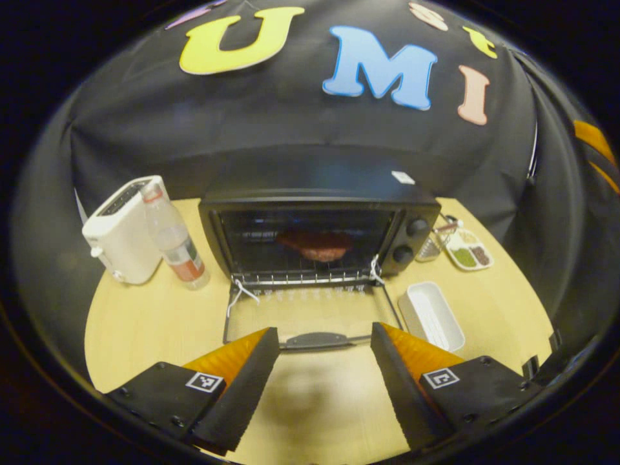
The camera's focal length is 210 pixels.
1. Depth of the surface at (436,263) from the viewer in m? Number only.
0.400
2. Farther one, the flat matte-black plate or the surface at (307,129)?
not in this picture
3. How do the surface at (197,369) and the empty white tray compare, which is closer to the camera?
surface at (197,369)
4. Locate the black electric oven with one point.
(319,177)
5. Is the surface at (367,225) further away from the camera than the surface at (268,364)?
yep
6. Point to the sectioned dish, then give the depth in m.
(469,248), 0.417 m
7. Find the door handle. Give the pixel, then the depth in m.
(317,340), 0.266 m
